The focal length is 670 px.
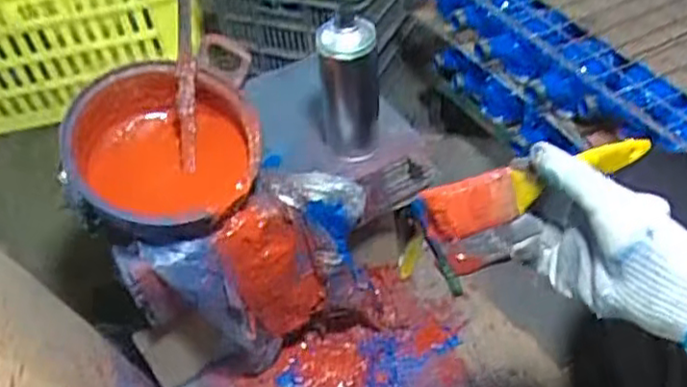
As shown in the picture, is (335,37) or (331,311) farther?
(331,311)

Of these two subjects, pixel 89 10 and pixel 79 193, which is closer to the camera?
pixel 79 193

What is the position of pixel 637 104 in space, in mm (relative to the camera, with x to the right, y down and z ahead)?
(353, -107, 800)

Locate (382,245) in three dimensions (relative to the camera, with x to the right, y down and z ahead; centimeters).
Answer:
(5.7, 7.6, 98.1)

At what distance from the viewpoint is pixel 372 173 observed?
32.12 inches

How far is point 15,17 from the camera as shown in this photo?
3.628ft

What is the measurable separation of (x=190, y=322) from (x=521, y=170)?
465mm

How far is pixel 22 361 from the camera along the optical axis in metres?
0.574

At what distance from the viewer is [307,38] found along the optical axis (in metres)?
1.447

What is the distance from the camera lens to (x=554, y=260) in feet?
1.583

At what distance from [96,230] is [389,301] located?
41.6cm

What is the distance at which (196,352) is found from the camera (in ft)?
2.757

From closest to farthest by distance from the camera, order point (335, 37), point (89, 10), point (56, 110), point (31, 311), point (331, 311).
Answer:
point (31, 311)
point (335, 37)
point (331, 311)
point (89, 10)
point (56, 110)

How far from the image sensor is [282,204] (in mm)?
734

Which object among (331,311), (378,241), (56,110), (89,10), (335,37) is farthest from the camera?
(56,110)

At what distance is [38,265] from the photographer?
0.905 meters

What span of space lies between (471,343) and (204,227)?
419 millimetres

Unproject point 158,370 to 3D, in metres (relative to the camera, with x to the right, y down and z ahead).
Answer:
(-0.238, 0.227, 0.854)

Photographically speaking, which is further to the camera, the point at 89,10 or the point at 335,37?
the point at 89,10

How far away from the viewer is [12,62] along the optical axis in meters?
1.212

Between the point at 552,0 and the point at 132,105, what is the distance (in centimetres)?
62.8

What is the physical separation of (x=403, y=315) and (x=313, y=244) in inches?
9.42

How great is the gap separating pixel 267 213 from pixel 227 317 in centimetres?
13.7
